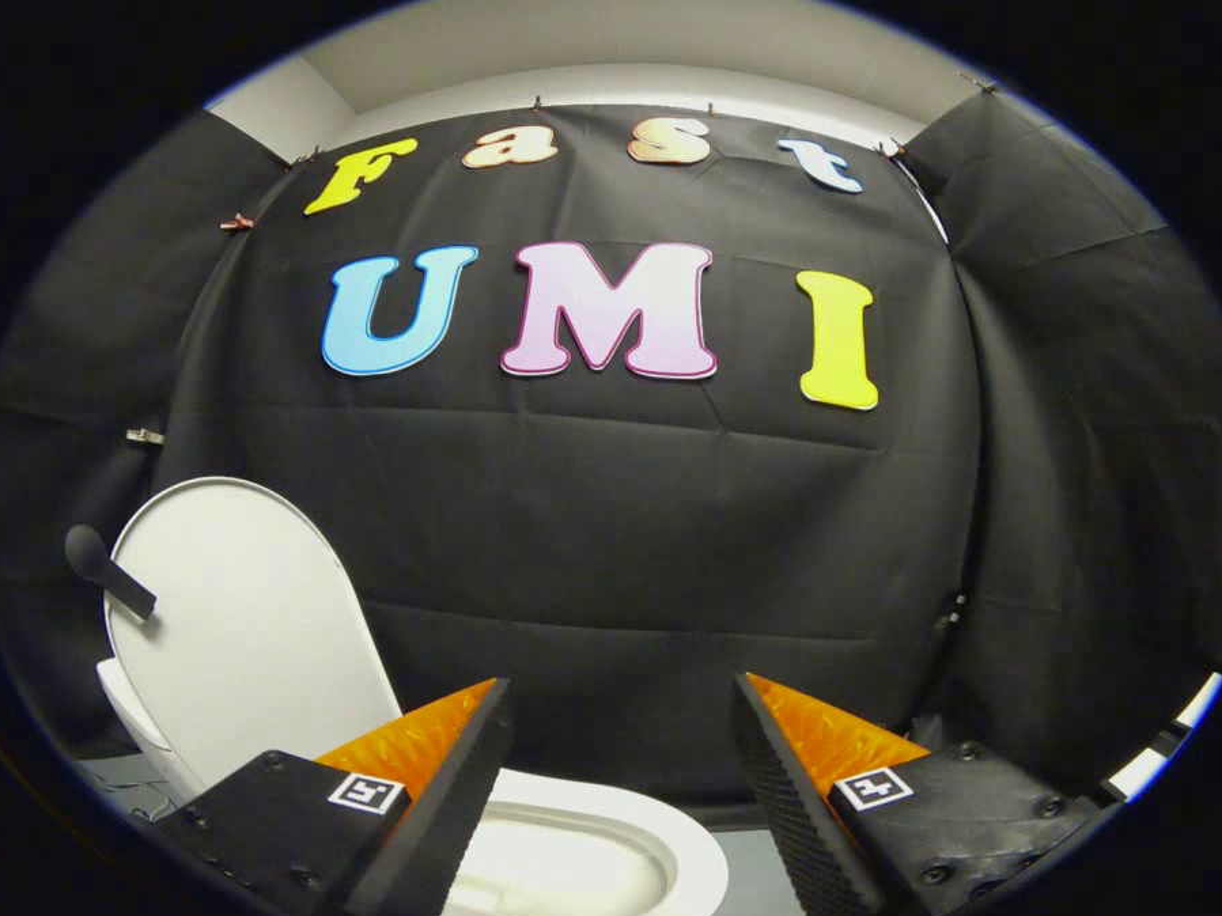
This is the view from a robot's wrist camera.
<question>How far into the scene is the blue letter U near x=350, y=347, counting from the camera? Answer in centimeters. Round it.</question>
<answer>69 cm.</answer>
